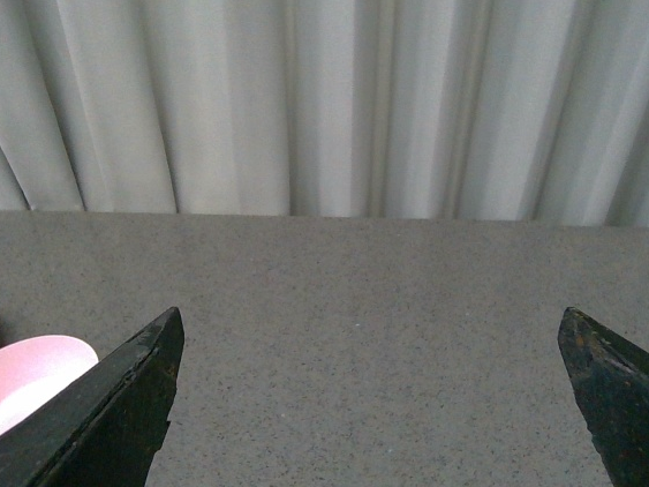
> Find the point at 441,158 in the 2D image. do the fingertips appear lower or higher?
The fingertips are lower in the 2D image.
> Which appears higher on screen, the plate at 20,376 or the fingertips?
In the picture, the fingertips appear higher than the plate at 20,376.
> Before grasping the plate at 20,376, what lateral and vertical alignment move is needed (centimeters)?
Move 28.7cm to the left and 26.7cm down.
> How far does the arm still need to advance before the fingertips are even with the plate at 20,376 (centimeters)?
21.0cm more.
